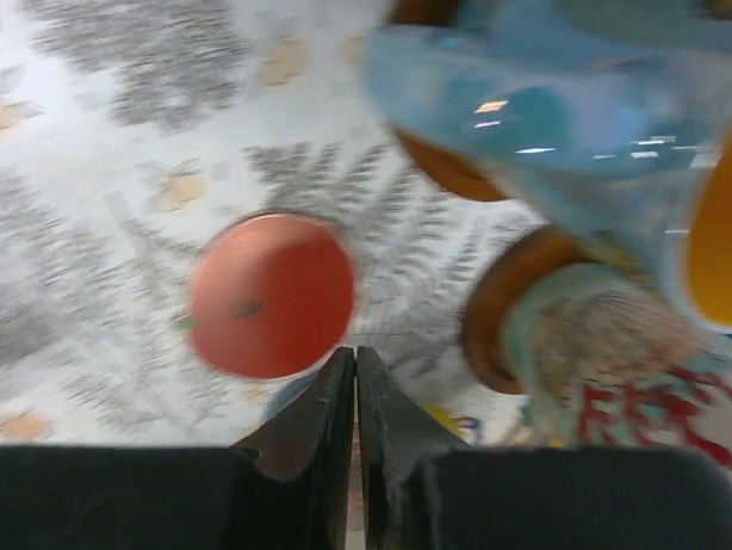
Any idea how wide the orange coaster @ (x=270, y=304) is (cm)? Answer in JSON.
=> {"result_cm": 7.2}
Give the depth of the orange coaster @ (x=270, y=304) relative to the camera. (in cm) Answer in JSON.
=> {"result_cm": 23.0}
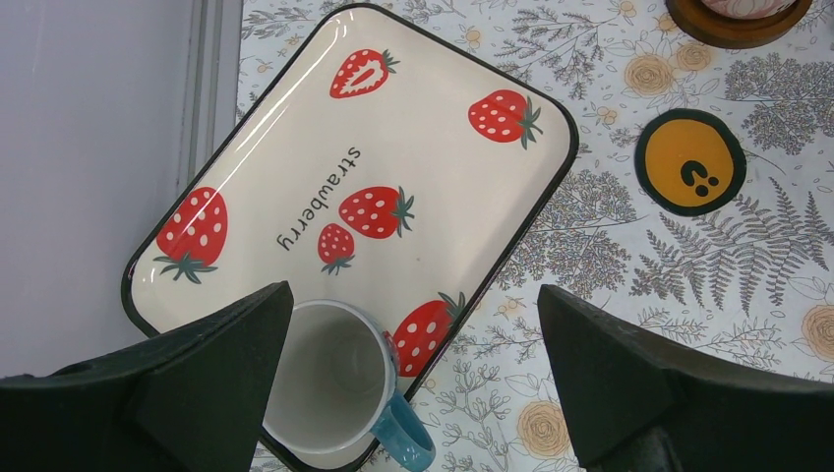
Give the depth of the white mug @ (x=337, y=400) relative to the camera. (in cm) Answer in JSON.
=> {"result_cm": 29.1}
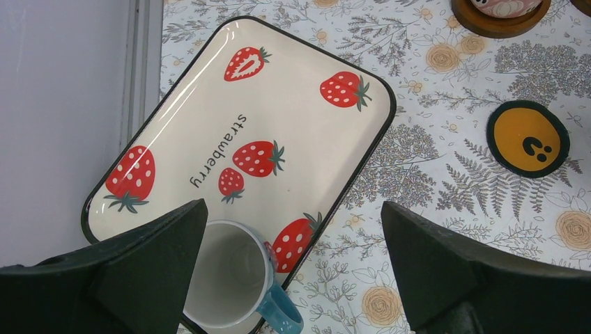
Give the depth of the dark brown coaster @ (x=491, y=27) relative to the camera. (in cm) Answer in JSON.
=> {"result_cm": 36.1}
